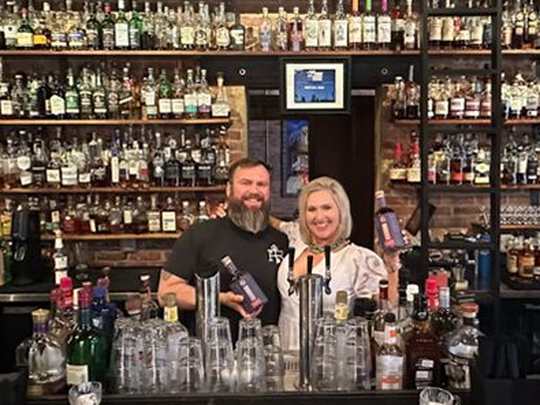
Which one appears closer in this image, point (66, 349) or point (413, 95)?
point (66, 349)

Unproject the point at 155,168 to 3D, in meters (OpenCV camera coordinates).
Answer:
(-0.69, -0.20, 4.26)

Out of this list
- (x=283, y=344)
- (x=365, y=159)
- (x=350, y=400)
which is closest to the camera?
(x=350, y=400)

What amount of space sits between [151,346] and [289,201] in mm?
3081

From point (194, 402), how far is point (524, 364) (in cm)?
78

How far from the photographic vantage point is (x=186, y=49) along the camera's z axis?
4.17 meters

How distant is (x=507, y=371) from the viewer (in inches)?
58.9

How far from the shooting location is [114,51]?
4.13 metres

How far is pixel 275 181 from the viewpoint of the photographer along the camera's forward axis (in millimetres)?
4821

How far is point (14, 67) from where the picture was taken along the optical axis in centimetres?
442

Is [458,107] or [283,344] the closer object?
[283,344]

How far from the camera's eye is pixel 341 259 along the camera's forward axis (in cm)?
267

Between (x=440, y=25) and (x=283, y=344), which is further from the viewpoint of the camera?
(x=440, y=25)

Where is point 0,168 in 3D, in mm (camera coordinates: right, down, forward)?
(-1609, -201, 4322)

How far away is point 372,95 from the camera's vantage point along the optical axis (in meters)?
4.51

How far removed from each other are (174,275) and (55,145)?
6.00 feet

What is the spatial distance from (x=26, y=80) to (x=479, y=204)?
9.56 feet

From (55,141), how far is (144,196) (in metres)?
0.62

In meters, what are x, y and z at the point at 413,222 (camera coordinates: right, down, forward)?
(0.86, 0.12, 4.16)

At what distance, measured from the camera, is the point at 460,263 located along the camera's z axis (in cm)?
410

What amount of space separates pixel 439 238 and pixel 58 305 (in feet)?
9.40

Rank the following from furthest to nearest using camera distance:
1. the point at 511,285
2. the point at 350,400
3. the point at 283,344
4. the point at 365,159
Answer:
the point at 365,159, the point at 511,285, the point at 283,344, the point at 350,400

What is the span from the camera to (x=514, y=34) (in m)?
4.11
